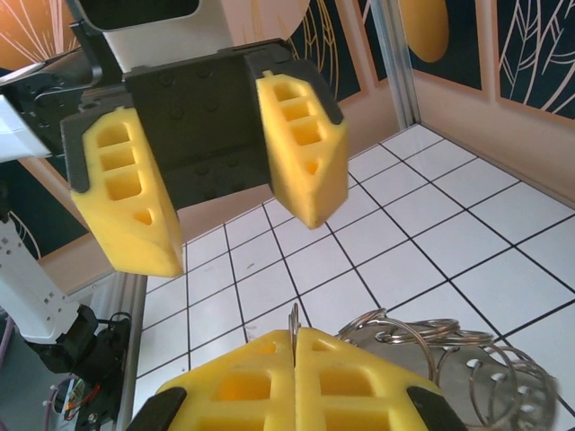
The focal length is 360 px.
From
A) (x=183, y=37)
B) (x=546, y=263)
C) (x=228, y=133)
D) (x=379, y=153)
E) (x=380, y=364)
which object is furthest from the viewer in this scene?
(x=379, y=153)

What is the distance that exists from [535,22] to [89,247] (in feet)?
3.018

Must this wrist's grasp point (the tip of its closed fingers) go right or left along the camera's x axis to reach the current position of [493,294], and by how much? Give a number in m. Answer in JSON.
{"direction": "right", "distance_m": 0.258}

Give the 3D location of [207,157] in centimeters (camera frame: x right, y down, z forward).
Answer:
(-3.8, -3.0, 17.2)

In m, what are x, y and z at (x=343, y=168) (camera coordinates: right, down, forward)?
(0.021, -0.019, 0.131)

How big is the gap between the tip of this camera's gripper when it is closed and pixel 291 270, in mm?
530

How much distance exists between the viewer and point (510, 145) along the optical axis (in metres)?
0.584

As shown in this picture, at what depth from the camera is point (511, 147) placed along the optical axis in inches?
22.98

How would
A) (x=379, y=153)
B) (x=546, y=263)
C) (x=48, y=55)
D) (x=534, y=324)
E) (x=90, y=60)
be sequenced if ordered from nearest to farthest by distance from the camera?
(x=90, y=60) < (x=534, y=324) < (x=546, y=263) < (x=48, y=55) < (x=379, y=153)

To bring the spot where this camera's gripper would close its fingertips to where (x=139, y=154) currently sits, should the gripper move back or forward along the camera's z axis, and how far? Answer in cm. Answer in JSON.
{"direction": "forward", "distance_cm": 2.6}

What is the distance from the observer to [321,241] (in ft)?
2.118

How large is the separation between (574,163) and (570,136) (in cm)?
4.1

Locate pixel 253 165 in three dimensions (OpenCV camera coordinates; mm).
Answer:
(-17, -28, 183)

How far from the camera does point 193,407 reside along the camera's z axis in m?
0.058

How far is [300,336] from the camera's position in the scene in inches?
3.34

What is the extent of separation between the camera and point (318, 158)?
0.391 feet

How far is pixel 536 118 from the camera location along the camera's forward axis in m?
0.506

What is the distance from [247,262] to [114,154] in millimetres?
575

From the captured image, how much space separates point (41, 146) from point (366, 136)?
729 mm

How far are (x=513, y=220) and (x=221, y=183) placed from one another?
492mm

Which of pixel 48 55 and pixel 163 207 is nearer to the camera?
pixel 163 207

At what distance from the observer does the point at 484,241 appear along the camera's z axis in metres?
0.505

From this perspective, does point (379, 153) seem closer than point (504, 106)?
No

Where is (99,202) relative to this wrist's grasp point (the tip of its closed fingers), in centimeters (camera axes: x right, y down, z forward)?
(-6.0, -4.0, 1.5)

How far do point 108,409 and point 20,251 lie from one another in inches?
10.93

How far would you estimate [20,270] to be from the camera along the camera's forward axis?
443 mm

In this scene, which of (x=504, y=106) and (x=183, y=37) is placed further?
(x=504, y=106)
